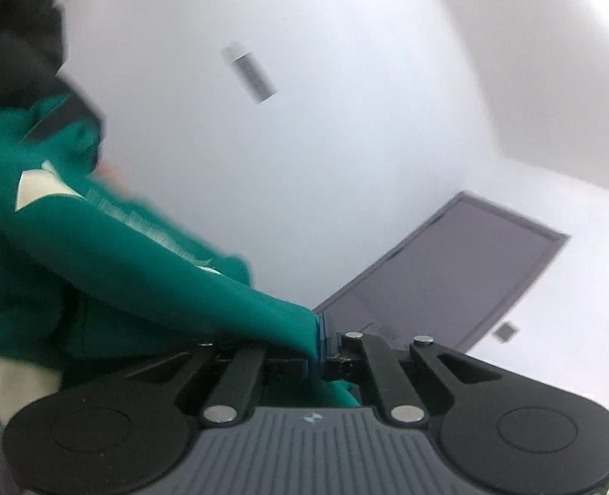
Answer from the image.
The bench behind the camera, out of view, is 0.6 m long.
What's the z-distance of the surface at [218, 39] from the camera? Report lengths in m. Roughly 1.39 m.
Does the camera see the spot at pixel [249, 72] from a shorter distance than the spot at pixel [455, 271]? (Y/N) Y.
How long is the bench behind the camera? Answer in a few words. 0.6 m
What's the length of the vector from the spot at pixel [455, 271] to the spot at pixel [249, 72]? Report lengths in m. They're about 1.65 m apart.
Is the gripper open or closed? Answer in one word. Closed
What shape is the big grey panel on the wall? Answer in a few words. A rectangle
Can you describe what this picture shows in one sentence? A black gripper is in the foreground, with someone in a green top close by on the left and a pale wall with a grey rectangular panel behind.
